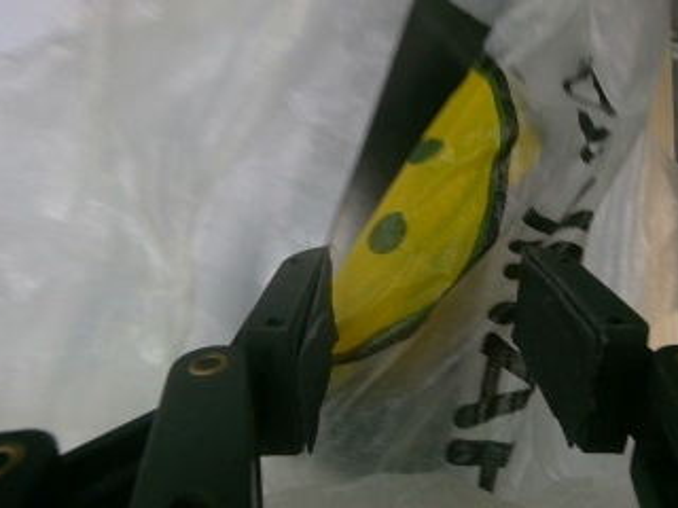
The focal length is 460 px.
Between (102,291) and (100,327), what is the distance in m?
0.015

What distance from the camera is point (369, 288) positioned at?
0.116m

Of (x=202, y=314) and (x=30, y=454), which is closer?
(x=30, y=454)

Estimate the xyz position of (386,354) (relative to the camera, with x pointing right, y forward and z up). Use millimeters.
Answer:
(12, 118, -26)

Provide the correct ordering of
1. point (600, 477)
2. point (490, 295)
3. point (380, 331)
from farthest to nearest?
point (600, 477) → point (490, 295) → point (380, 331)

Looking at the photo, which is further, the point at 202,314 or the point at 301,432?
the point at 202,314

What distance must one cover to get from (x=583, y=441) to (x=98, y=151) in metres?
0.229

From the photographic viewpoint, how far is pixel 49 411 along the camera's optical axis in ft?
0.601

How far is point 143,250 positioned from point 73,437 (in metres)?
0.076

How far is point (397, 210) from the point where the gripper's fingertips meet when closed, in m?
0.026

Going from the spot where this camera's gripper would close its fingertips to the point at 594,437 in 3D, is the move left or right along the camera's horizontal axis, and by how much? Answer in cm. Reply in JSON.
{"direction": "right", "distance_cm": 2.1}

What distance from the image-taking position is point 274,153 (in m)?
0.219

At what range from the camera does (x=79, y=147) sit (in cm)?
22.5

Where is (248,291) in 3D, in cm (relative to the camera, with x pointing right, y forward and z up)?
(-3.7, 19.6, -1.5)

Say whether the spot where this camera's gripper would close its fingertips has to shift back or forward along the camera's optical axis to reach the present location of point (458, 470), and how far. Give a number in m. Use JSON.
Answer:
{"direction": "forward", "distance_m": 0.045}

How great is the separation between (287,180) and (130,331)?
0.297 ft

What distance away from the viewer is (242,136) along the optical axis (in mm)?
223

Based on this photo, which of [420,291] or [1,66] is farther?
[1,66]

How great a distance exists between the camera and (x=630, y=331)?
0.066 metres

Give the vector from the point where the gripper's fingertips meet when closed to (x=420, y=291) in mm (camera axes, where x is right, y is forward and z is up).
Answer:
(2, 12, -3)

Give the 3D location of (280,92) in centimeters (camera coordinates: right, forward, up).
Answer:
(-2.8, 23.0, 8.0)

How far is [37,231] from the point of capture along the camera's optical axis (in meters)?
0.210

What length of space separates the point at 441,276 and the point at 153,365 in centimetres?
12.5

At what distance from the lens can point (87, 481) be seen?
64 mm

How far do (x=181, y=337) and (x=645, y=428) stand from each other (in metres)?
0.166

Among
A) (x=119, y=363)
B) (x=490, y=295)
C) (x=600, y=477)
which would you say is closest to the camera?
(x=490, y=295)

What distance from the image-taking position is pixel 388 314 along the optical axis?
0.373 ft
